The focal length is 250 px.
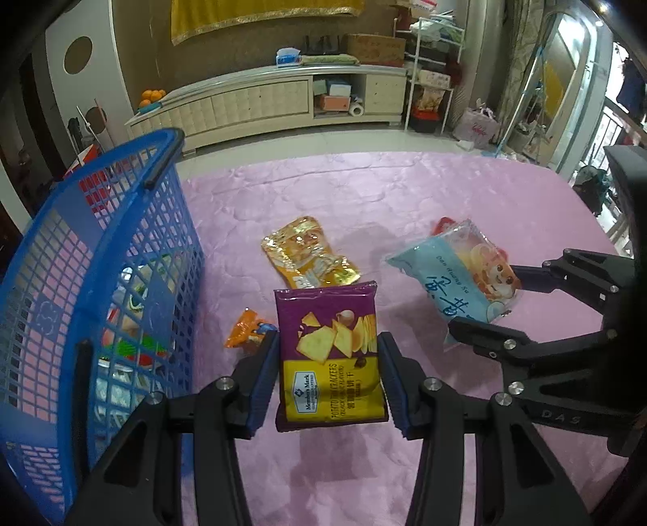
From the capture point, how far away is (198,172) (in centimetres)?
111.5

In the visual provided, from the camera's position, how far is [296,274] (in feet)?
0.70

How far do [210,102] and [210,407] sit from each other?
1.50 meters

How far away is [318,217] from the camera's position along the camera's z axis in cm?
26.1

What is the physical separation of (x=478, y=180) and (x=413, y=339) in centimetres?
29.5

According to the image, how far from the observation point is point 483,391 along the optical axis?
15.3 cm

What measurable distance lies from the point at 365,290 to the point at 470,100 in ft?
6.03

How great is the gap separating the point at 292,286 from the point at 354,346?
0.10 m

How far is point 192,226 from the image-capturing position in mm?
199

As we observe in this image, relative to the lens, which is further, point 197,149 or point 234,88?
point 197,149

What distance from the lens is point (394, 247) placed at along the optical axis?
23.7 centimetres

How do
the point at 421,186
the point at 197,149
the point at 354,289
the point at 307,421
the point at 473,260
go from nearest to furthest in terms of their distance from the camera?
the point at 307,421 < the point at 354,289 < the point at 473,260 < the point at 421,186 < the point at 197,149

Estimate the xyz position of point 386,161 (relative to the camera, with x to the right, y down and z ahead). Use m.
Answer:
(0.087, -0.162, 0.334)

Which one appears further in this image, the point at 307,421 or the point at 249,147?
the point at 249,147

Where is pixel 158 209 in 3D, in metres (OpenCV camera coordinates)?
(-0.101, -0.037, 0.119)

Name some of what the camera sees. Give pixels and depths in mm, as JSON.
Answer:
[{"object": "gold foil pouch", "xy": [307, 254], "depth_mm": 224}, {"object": "pink quilted table", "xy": [364, 189], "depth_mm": 290}, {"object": "blue lattice basket", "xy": [121, 259], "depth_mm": 79}]

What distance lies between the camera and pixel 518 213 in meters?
0.28

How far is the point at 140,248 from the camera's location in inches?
3.94
